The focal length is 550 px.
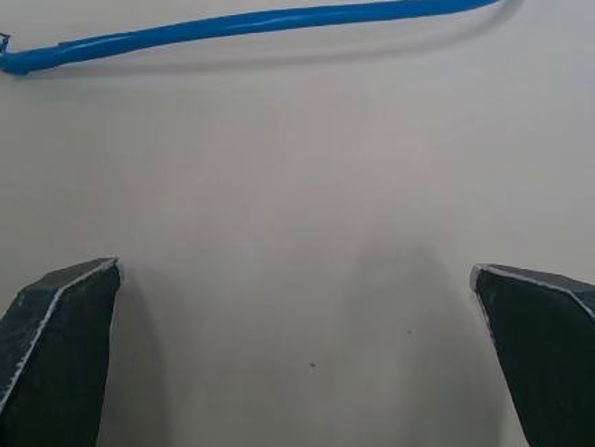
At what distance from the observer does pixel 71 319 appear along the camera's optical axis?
73mm

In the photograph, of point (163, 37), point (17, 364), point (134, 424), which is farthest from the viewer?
point (163, 37)

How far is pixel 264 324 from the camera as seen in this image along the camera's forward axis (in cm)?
10.2

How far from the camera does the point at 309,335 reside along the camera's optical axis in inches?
4.03

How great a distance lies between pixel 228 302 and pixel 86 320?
3.1cm

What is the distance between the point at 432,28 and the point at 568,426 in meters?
0.119

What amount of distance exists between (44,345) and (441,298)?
7.5 cm

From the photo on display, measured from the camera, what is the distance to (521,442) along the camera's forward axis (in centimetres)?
9.7

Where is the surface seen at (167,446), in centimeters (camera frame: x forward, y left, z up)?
(8.8, 2.1, -3.6)

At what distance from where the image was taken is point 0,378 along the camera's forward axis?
0.192 feet

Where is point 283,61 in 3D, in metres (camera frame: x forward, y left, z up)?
(0.138, 0.004, 0.041)

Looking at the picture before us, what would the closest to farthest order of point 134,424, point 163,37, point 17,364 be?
point 17,364 < point 134,424 < point 163,37

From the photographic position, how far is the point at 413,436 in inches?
3.74

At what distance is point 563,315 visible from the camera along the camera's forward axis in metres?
0.077

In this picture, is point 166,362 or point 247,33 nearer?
point 166,362

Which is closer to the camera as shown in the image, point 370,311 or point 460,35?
point 370,311

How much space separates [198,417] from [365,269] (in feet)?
0.143

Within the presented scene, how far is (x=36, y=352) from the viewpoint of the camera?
0.206ft

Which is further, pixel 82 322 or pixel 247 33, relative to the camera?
pixel 247 33

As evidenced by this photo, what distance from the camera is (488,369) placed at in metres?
0.103

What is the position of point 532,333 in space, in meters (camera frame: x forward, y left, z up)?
(0.085, -0.035, -0.017)

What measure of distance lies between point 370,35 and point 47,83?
0.086 m

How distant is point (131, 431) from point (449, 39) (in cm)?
13.3
